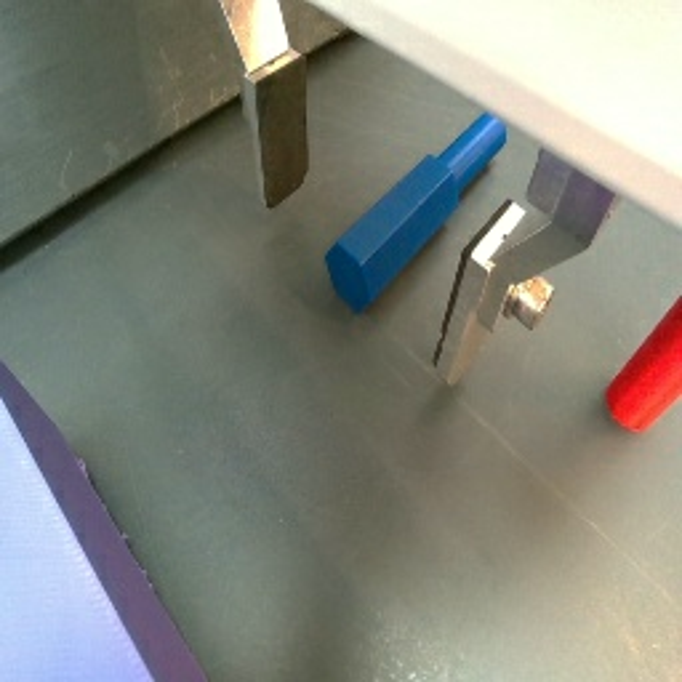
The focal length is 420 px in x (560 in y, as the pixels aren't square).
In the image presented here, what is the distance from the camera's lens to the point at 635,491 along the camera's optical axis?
127 millimetres

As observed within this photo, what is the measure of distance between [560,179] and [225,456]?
106mm

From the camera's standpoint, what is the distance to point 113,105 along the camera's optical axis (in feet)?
0.56

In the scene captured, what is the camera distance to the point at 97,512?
0.10 metres

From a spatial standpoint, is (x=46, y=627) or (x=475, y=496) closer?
(x=46, y=627)

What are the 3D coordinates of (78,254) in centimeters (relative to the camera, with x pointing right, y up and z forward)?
(-10.1, 2.7, 16.4)

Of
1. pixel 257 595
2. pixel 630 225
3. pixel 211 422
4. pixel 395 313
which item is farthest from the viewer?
pixel 630 225

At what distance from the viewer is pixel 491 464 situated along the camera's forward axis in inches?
5.10

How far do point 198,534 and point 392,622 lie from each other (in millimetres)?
56

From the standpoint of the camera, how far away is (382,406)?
138 mm

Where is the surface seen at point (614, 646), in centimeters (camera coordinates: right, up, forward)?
(7.4, -5.9, 10.8)

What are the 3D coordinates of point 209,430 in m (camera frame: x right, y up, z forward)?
(-0.039, -0.021, 0.132)

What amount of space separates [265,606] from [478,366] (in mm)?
90

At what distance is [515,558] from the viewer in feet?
0.39

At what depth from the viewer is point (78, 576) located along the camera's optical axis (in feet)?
0.20

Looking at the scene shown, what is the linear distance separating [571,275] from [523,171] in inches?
1.95

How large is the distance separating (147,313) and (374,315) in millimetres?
83

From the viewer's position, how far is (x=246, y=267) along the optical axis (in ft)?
0.54

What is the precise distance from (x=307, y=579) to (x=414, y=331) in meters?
0.07

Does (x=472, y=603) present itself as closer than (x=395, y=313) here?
Yes

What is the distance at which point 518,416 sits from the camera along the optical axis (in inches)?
5.41

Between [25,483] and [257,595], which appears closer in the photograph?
[25,483]

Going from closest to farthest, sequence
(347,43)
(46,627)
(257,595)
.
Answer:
1. (46,627)
2. (257,595)
3. (347,43)
